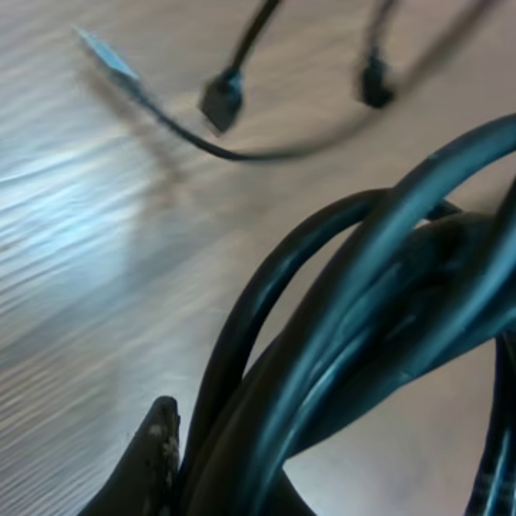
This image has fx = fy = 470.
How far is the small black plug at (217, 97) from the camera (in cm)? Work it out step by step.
Actual span ~ 2.2 cm
Endpoints: (205, 92), (239, 106)
Apparent span = sqrt((239 - 205)**2 + (106 - 92)**2) = 37 px
Distance = focal length * actual span / apparent span = 470 * 2.2 / 37 = 27.9 cm
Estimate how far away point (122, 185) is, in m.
0.249
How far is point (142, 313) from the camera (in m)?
0.245
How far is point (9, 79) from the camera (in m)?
0.235
